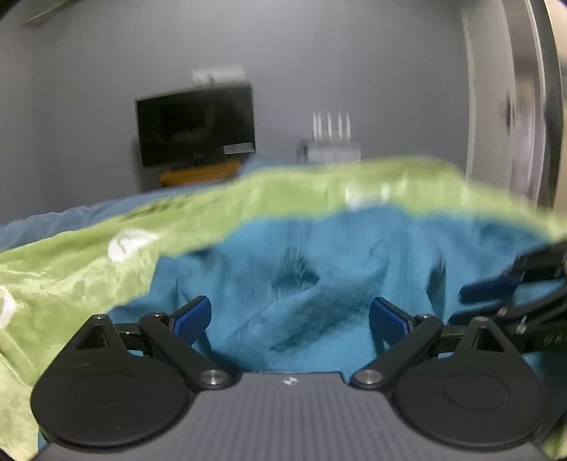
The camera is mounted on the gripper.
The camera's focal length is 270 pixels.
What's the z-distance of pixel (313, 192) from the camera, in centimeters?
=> I'd say 56.5 cm.
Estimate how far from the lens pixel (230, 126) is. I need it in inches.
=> It's roughly 61.6 in from the lens.
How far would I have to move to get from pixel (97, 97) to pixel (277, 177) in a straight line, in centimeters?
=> Looks like 177.8 cm.
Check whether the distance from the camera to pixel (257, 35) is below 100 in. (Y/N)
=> Y
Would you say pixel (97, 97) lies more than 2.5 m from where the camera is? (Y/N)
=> N
